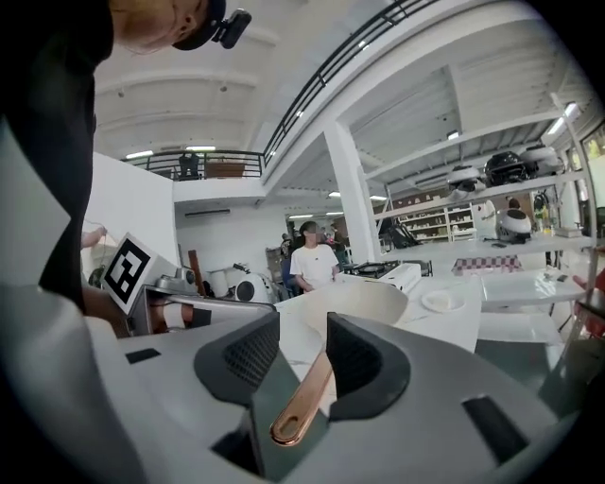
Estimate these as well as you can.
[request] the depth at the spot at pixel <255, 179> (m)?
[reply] 3.284 meters
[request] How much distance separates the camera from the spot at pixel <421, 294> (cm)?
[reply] 43.6 centimeters
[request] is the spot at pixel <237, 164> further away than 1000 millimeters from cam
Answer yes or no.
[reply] yes
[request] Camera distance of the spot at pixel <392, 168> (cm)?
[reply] 107.2 centimeters
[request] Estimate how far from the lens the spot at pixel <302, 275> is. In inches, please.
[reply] 54.4 inches
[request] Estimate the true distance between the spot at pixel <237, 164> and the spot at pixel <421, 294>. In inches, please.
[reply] 163.8 inches
